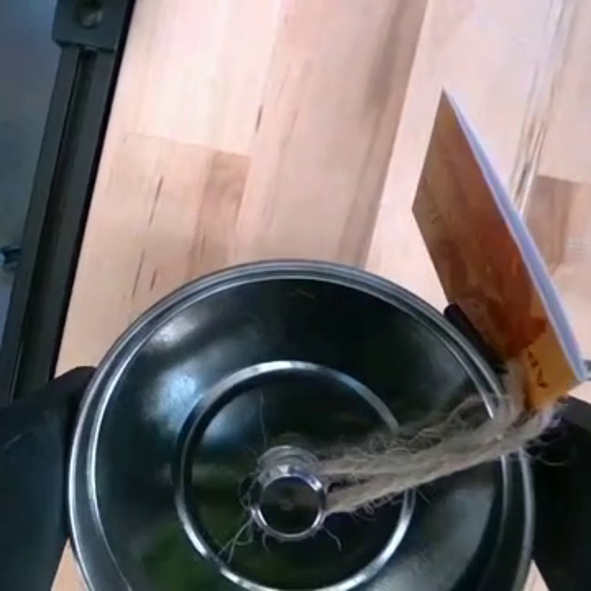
The fingertips will meet the twine-tied tag seen at x=493, y=274 after a gripper-frame move of 2.7 centimetres to the right, 3.0 centimetres up and 1.9 centimetres back.
Distance from the fingertips to the silvery holder seen at x=302, y=455: 2.4 centimetres.
